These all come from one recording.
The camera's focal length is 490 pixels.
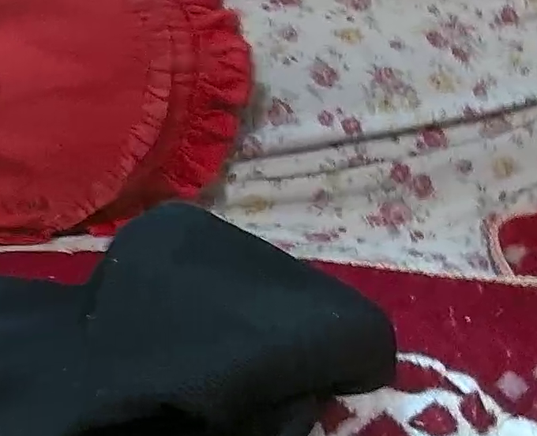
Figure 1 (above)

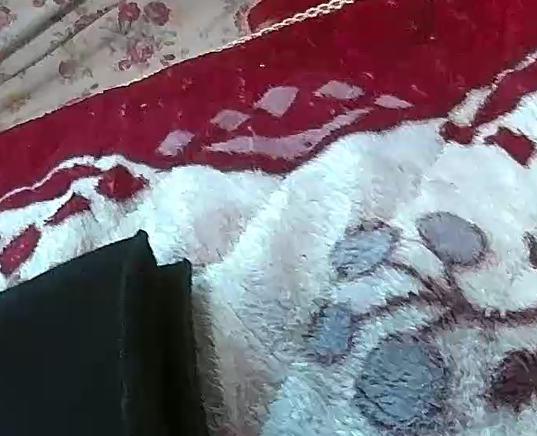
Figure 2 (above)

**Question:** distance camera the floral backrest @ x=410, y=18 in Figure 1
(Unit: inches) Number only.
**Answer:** 19.6

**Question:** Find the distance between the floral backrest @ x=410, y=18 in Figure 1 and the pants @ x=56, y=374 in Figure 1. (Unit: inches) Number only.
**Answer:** 19.5

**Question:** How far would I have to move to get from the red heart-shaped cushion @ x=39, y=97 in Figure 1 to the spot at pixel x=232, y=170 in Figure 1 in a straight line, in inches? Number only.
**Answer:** 7.4

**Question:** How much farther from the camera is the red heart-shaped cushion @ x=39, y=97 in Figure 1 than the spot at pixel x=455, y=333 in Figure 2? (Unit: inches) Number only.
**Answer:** 9.0

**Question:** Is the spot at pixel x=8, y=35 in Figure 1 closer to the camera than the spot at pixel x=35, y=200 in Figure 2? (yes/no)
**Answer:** no

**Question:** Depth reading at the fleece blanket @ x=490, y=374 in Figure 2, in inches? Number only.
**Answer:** 5.0

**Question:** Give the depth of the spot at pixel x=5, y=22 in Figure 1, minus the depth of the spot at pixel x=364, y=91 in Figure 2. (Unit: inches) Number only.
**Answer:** 3.8

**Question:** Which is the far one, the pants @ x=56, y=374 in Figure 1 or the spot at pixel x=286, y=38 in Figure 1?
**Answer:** spot at pixel x=286, y=38 in Figure 1

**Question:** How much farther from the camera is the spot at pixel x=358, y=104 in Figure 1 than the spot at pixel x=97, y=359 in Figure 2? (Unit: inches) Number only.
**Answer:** 13.6

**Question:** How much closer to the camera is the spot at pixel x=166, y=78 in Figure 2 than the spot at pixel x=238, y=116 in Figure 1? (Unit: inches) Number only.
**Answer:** 5.5

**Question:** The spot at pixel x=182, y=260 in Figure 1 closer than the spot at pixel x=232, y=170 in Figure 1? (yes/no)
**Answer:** yes

